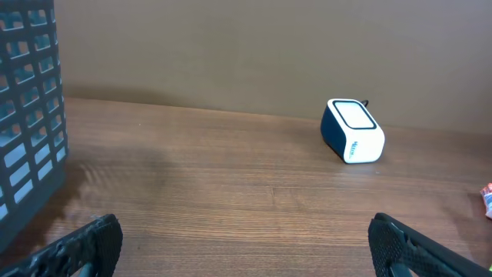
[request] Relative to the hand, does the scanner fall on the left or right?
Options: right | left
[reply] right
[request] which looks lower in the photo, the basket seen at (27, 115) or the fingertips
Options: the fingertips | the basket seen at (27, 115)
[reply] the fingertips
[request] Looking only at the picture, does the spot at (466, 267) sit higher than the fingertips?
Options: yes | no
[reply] no
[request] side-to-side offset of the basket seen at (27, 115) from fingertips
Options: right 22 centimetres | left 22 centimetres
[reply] left 22 centimetres
